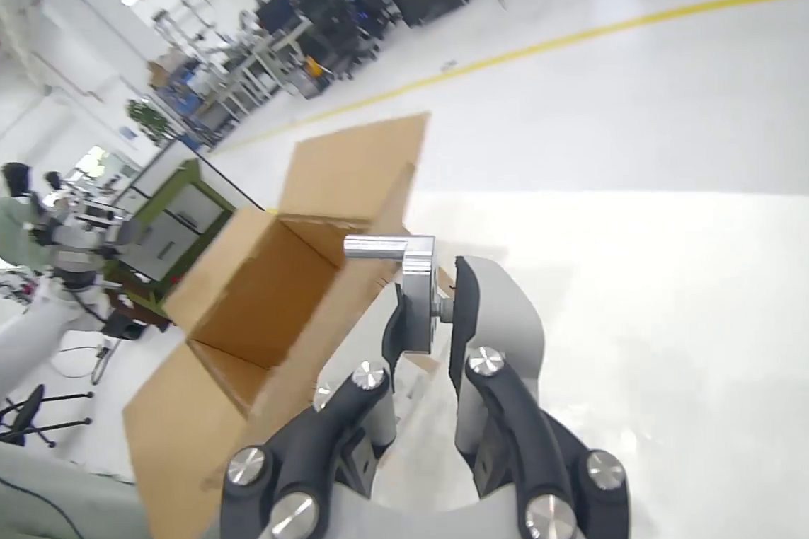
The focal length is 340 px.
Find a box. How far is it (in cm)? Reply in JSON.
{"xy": [272, 296], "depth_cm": 54.7}
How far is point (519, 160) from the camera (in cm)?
153.3
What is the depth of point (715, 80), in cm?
118.3
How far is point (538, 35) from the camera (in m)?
2.08
